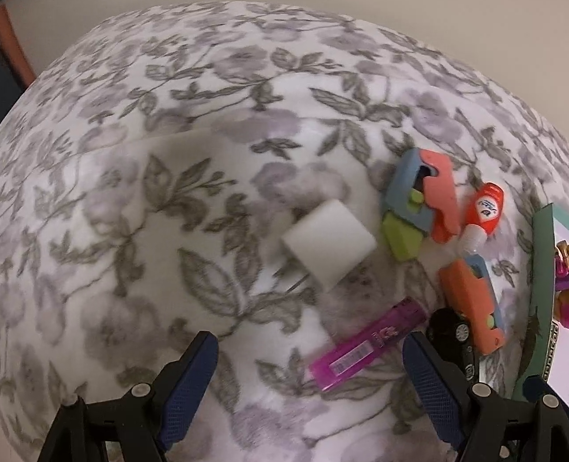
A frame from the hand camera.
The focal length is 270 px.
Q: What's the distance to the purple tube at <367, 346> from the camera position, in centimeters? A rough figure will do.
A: 14 cm.
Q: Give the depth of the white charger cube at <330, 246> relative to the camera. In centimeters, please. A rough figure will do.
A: 15 cm.
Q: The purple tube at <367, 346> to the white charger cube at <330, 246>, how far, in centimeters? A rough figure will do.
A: 6 cm.
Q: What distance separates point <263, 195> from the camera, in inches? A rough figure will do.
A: 7 in.
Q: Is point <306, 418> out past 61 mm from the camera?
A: Yes.
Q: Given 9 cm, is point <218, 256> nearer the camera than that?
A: No.
